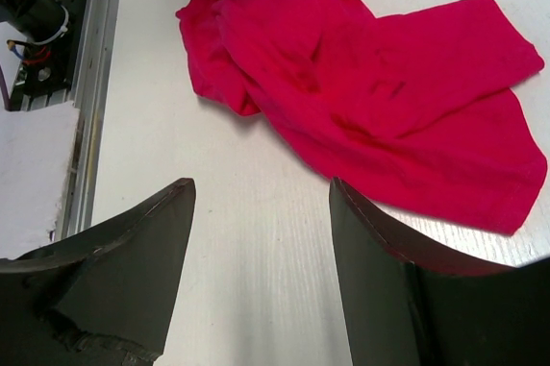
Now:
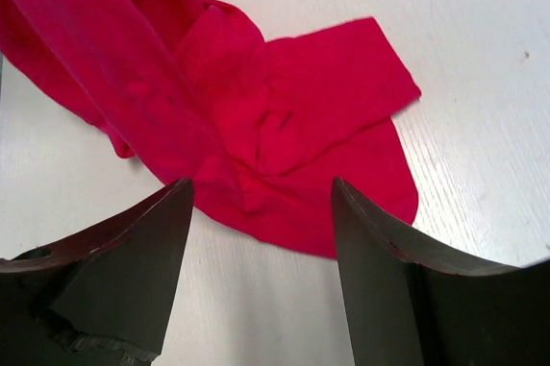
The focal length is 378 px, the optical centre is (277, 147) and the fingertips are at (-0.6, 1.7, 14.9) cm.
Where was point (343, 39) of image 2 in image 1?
[458, 15]
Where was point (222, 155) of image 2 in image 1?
[329, 121]
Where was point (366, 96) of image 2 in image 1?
[484, 67]
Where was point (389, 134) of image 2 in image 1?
[510, 104]
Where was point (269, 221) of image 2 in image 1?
[383, 181]
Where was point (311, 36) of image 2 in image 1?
[423, 13]
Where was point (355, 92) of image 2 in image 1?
[471, 64]
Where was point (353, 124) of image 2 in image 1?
[469, 93]
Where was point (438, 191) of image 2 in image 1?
out of view
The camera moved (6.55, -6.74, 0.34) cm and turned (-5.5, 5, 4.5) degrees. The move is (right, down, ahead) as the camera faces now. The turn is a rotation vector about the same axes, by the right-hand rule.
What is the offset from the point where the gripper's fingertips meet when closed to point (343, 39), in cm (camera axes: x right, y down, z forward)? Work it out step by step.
Same point in image 1: (458, 15)
Lens distortion: small
Corrected for the turn = (458, 15) rotated by (5.5, -5, -4.5) degrees = (413, -34)
Disparity in y = -34 - 39 = -73 px
Pixels from centre = -34 - 147 = -181 px
Depth = (focal length × move down - pixels from centre × move ahead) / disparity = (378 × (-6.74) - (-181) × 0.34) / (-73) = (-2547.72 - (-61.54)) / (-73) = -2486.18 / (-73) = 34.1 cm
Right of the camera = (x - centre x) × depth / focal length = (343 - 277) × 34.1 / 378 = 6.0 cm
Down from the camera = (y - centre y) × depth / focal length = (39 - 147) × 34.1 / 378 = -9.7 cm
Offset = (right, down, depth) - fingertips = (6.0, -9.7, 34.1) - (-0.6, 1.7, 14.9) = (6.6, -11.4, 19.2) cm
If I closed now, would that point be between the fingertips? no
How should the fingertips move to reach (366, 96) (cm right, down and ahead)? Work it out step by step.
Same point in image 1: (484, 67)
Lens distortion: small
Corrected for the turn = (484, 67) rotated by (5.5, -5, -4.5) degrees = (440, 18)
Disparity in y = 18 - 96 = -78 px
Pixels from centre = 18 - 147 = -129 px
Depth = (focal length × move down - pixels from centre × move ahead) / disparity = (378 × (-6.74) - (-129) × 0.34) / (-78) = (-2547.72 - (-43.86)) / (-78) = -2503.86 / (-78) = 32.1 cm
Right of the camera = (x - centre x) × depth / focal length = (366 - 277) × 32.1 / 378 = 7.6 cm
Down from the camera = (y - centre y) × depth / focal length = (96 - 147) × 32.1 / 378 = -4.3 cm
Offset = (right, down, depth) - fingertips = (7.6, -4.3, 32.1) - (-0.6, 1.7, 14.9) = (8.2, -6.0, 17.2) cm
If I closed now, would that point be between the fingertips? no
